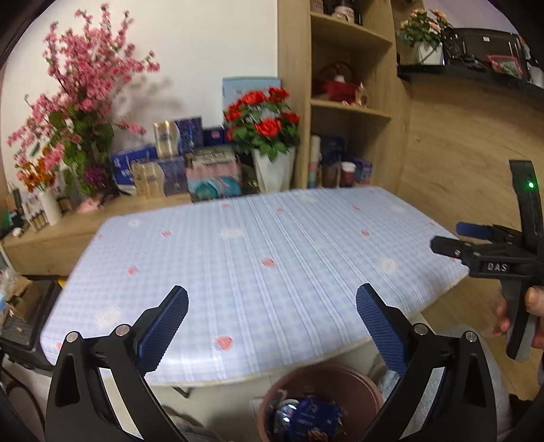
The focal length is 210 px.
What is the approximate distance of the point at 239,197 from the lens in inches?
30.08

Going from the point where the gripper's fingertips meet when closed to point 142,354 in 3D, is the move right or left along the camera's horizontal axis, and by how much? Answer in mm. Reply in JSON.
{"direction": "left", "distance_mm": 50}

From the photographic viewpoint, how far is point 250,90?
0.813m

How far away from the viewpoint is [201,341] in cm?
28.3

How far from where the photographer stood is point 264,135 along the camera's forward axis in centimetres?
62.6

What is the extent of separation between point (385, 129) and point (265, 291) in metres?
0.885

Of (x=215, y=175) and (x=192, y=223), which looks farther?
(x=215, y=175)

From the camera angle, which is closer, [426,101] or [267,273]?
[267,273]

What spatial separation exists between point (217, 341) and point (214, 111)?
3.223 ft

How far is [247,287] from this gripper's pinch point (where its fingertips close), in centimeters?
27.5

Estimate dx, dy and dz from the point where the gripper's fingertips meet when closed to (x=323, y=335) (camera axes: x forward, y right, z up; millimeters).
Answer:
(168, 86, -142)

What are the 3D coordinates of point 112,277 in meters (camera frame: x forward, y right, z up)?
(0.381, -0.374, -0.123)

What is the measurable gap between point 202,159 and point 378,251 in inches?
28.68

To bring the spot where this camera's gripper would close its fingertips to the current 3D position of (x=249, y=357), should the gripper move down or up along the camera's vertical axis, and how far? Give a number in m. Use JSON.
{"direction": "down", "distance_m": 0.162}

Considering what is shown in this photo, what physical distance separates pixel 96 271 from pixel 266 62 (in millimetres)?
1120

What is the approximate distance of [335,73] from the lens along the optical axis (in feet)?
2.682

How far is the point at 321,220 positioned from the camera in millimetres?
613

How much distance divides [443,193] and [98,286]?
3.948 feet

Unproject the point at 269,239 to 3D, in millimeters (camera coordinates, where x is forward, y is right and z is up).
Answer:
(527, -2, -34)

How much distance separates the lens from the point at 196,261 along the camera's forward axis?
17.70 inches

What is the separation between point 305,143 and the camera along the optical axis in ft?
2.357

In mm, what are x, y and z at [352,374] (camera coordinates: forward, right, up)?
(352, 181, -330)

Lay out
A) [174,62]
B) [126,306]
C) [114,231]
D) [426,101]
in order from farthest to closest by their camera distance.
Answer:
[174,62] → [426,101] → [114,231] → [126,306]

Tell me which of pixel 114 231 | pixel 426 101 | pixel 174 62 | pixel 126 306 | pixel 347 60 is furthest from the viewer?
pixel 347 60

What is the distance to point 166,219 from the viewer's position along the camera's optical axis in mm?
619

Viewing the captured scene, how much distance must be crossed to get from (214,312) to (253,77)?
94.5 centimetres
